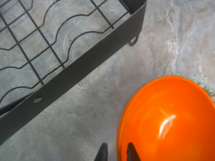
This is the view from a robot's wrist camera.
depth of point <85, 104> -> 0.186 m.
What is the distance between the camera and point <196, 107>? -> 0.113 m.
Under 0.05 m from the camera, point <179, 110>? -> No.
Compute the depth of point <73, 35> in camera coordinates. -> 0.202 m.
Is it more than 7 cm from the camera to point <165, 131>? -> Yes.
